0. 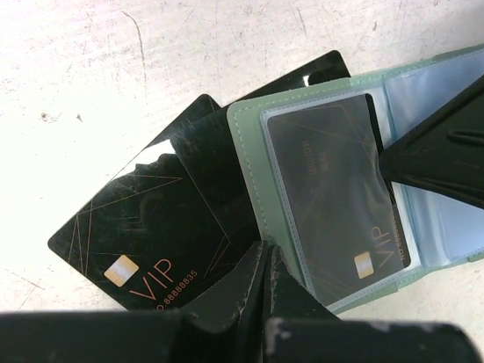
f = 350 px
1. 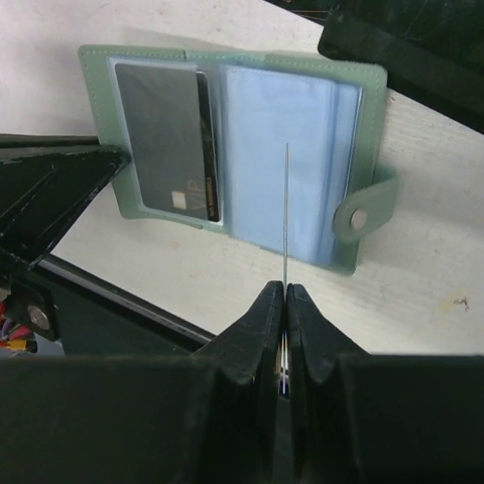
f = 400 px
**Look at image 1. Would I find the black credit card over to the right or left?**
left

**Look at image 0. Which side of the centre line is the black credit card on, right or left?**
right

